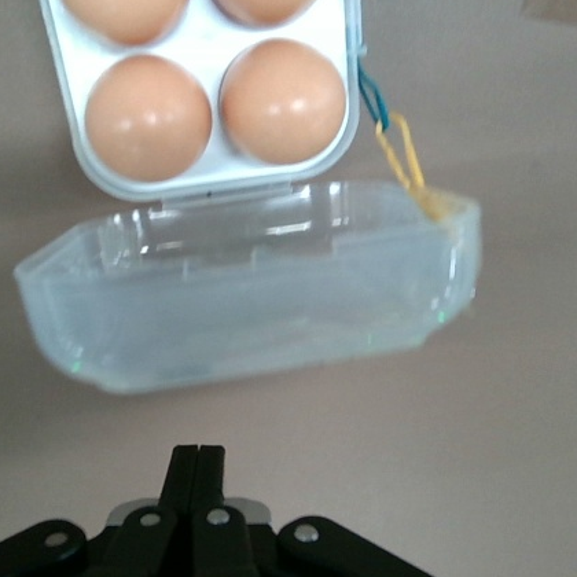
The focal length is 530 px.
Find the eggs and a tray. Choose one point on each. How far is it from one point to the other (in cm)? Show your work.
Eggs: at (149, 117), depth ≈ 16.8 cm
Tray: at (216, 187), depth ≈ 19.1 cm
Offset in the image plane ≈ 2.8 cm
Depth offset = 19.1 − 16.8 = 2.3 cm
Straight-line distance = √(offset in the image plane² + depth offset²) = √(2.8² + 2.3²) = 3.6 cm
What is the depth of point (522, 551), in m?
0.34
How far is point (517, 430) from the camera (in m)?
0.30
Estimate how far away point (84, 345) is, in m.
0.11
